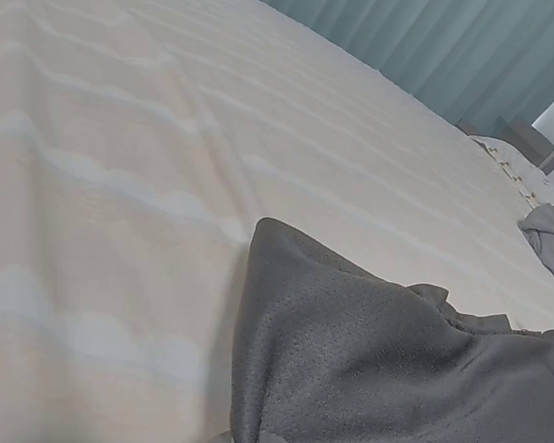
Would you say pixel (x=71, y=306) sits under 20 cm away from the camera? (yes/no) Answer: Yes.
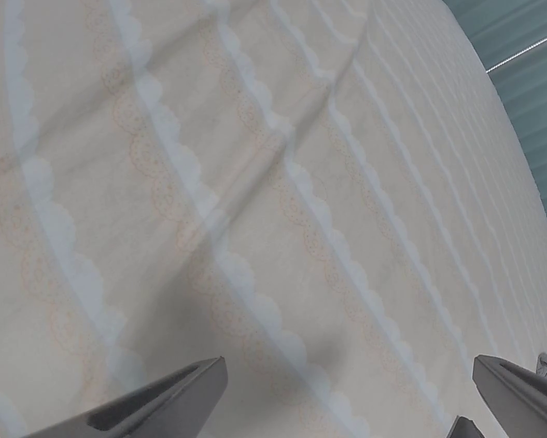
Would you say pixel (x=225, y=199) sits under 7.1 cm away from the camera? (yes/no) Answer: No.
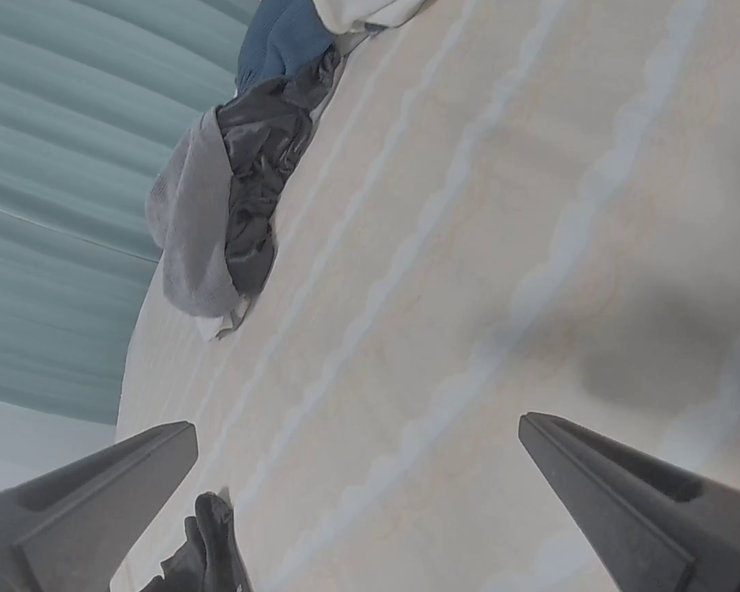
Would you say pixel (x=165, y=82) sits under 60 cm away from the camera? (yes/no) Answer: No.
